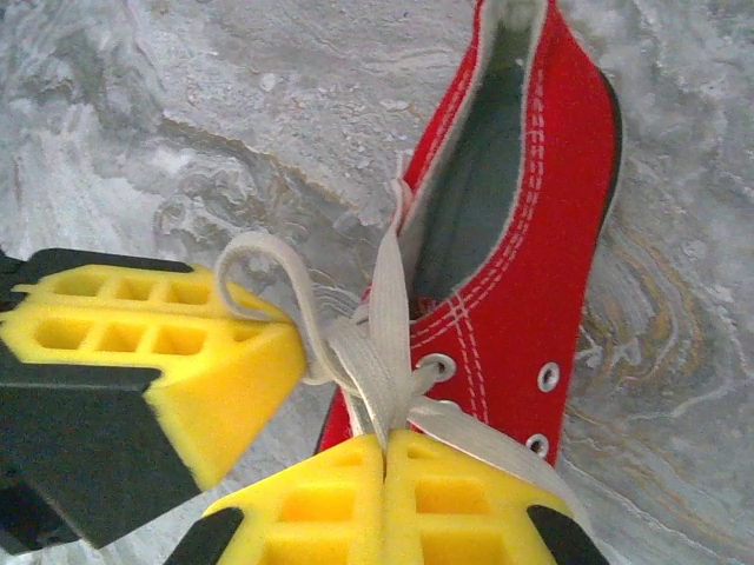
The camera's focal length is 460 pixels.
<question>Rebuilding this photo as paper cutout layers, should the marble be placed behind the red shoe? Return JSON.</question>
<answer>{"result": "yes"}</answer>
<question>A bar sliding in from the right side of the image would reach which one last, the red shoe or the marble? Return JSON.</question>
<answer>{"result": "the marble"}</answer>
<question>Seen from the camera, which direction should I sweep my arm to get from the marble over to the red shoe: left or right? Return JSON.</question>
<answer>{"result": "right"}</answer>
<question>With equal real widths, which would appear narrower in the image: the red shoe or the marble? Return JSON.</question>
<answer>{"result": "the marble"}</answer>
